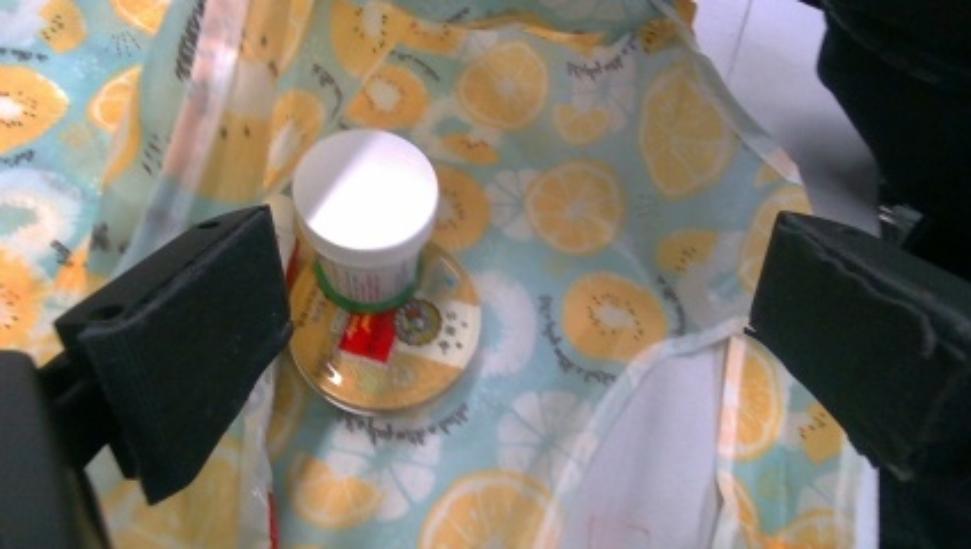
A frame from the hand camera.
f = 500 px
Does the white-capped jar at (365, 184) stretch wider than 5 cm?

No.

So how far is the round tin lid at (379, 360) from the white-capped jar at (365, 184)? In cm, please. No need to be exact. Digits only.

6

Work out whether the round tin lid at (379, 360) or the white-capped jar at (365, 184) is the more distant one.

round tin lid

